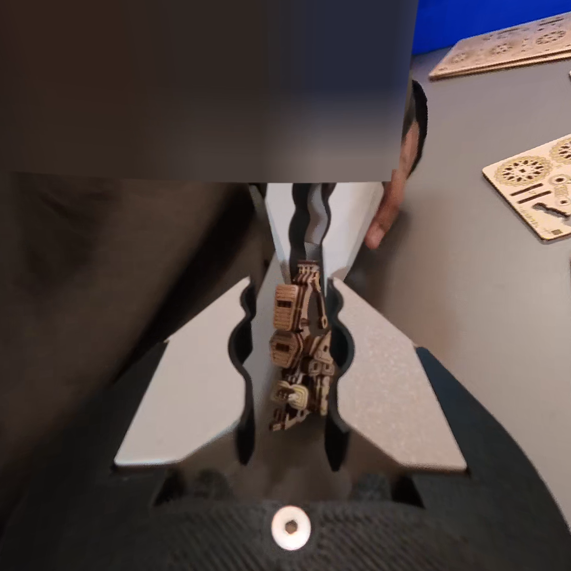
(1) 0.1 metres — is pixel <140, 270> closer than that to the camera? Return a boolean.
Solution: false
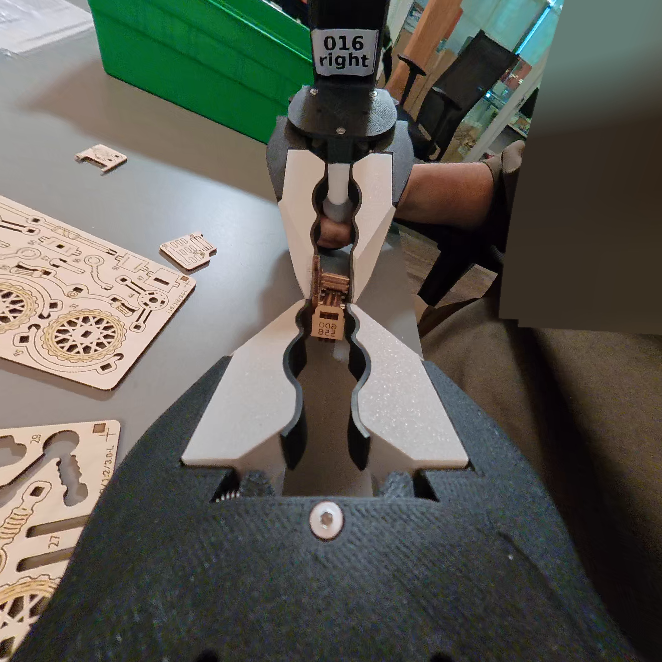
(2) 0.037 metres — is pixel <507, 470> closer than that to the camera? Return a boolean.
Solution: false
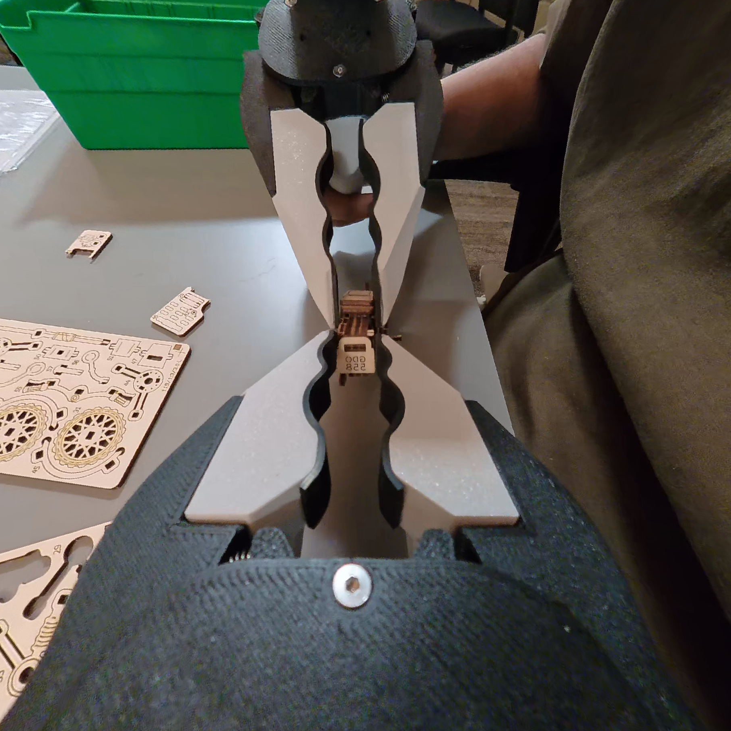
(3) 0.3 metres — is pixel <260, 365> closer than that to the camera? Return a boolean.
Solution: true
